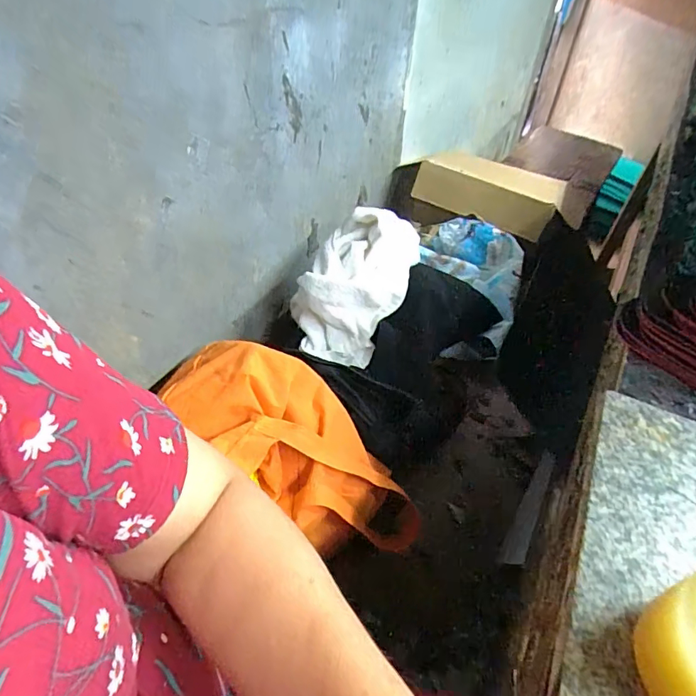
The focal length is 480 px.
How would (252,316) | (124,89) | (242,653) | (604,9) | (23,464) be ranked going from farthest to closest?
(604,9) → (252,316) → (124,89) → (242,653) → (23,464)

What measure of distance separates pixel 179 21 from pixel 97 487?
420mm

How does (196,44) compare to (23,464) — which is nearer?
(23,464)

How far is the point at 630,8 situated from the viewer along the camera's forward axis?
7.138ft

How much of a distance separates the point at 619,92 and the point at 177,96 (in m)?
2.367

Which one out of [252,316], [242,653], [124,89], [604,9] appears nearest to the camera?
[242,653]

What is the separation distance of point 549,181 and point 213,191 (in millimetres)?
804

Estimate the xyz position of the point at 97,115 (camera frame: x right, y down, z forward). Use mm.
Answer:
(-223, -206, 423)

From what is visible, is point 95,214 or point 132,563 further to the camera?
point 95,214

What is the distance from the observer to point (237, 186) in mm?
619

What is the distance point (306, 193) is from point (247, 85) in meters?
0.215

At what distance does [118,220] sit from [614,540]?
503 millimetres

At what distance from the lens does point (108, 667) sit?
21.7 centimetres

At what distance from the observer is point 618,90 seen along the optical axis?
7.011ft

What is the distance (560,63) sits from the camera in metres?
2.195

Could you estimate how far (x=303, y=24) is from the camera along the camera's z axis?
2.056 ft

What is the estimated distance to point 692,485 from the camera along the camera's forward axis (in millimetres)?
308

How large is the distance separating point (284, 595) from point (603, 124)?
2699mm

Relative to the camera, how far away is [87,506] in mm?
222

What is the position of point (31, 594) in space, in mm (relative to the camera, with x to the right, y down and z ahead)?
(-122, 95, 183)

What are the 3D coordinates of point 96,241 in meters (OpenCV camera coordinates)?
(-0.248, -0.105, 0.470)

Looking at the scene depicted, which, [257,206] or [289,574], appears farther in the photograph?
[257,206]

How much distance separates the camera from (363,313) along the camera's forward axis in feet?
2.131
